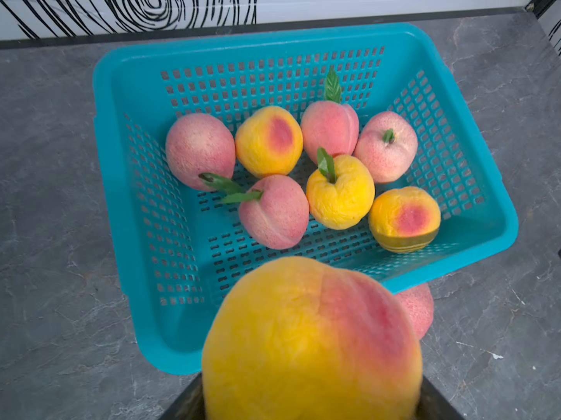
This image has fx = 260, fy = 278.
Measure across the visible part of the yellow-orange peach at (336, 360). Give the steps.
Physical size ~ 6.6 cm
Edges: (202, 360), (422, 360)
Apparent size = 422 - 202 = 220 px
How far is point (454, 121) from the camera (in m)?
0.290
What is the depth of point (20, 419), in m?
0.234
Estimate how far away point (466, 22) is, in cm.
49.5
